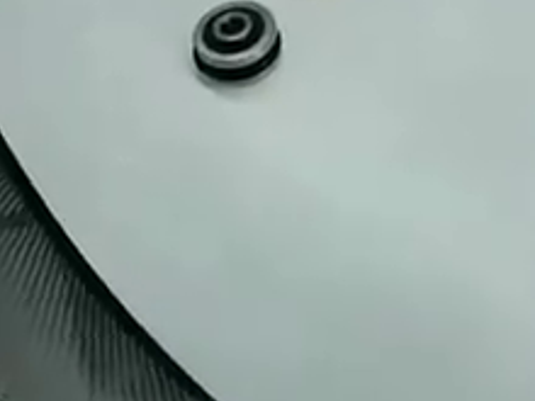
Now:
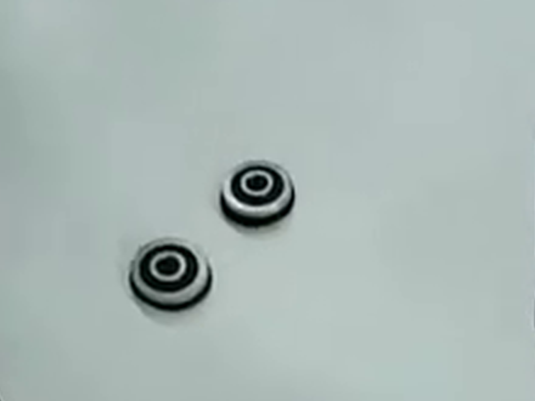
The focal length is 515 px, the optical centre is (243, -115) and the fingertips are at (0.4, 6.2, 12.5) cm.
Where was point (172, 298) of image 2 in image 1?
[240, 60]
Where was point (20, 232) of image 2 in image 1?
[67, 48]
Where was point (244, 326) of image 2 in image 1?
[313, 97]
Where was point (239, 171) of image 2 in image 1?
out of view
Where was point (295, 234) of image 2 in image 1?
out of view
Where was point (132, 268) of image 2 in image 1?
[194, 40]
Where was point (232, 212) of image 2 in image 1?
out of view
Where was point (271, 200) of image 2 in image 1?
out of view
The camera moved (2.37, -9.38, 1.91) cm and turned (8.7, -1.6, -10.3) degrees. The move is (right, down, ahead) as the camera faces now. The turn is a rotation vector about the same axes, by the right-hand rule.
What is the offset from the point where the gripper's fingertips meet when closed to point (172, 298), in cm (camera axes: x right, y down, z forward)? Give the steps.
In image 1: (240, 60)
Lens distortion: too large to triangulate
Depth by eye ≈ 19.5 cm
Right of the camera ≈ -3.6 cm
Down from the camera ≈ 20.8 cm
From the fingertips = (right, down, depth) − fingertips = (-3.6, 20.8, 19.5) − (0.4, 6.2, 12.5) = (-4.0, 14.6, 7.0) cm
Is that point where the fingertips would close? no
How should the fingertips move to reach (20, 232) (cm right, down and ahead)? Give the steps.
In image 1: (67, 48)
Lens distortion: too large to triangulate
Depth by eye ≈ 24.0 cm
Right of the camera ≈ -13.6 cm
Down from the camera ≈ 21.2 cm
From the fingertips = (right, down, depth) − fingertips = (-13.6, 21.2, 24.0) − (0.4, 6.2, 12.5) = (-14.0, 15.0, 11.5) cm
Is that point where the fingertips would close? no
